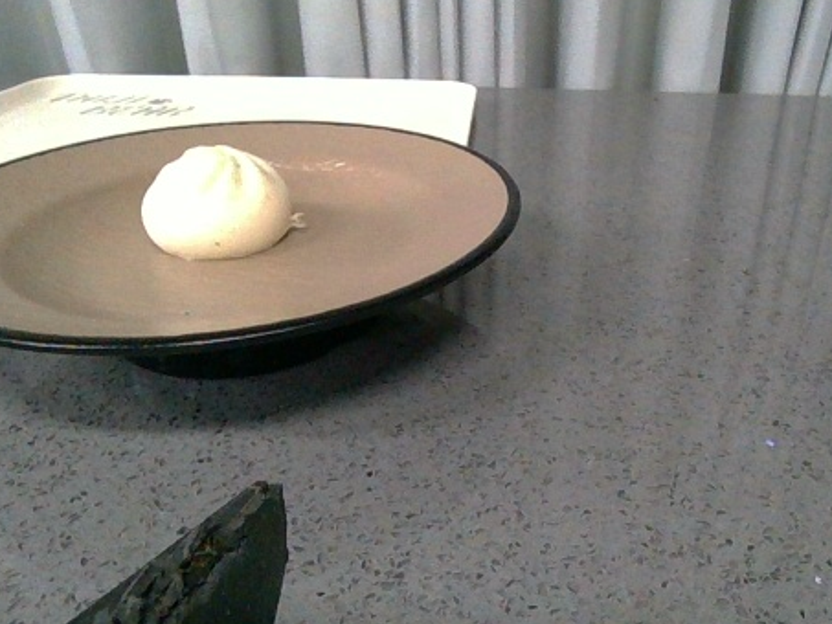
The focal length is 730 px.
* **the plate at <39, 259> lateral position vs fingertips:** Left: 0.180 m
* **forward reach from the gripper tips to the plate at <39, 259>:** 0.168 m
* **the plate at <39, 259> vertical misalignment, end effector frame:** Down: 0.037 m
